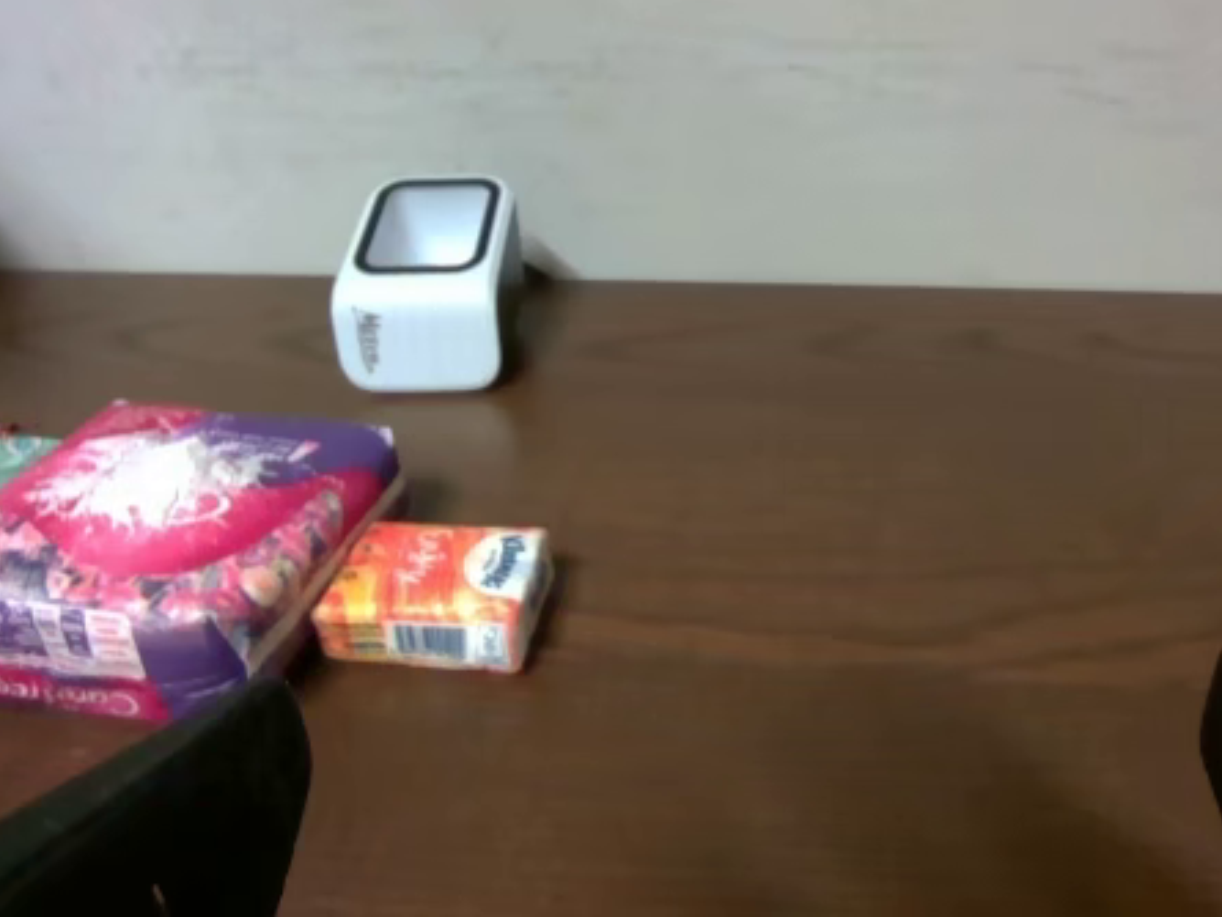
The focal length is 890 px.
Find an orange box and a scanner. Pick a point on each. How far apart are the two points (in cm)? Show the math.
Orange box: pixel (427, 599), depth ≈ 30.1 cm
Scanner: pixel (427, 284), depth ≈ 46.5 cm
Offset across the image ≈ 14.3 cm
Depth offset = 46.5 - 30.1 = 16.4 cm
Straight-line distance = √(offset across the image² + depth offset²) = √(14.3² + 16.4²) = 21.8 cm
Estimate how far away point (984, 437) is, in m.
0.44
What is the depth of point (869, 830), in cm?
26.2
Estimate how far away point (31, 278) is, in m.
0.65
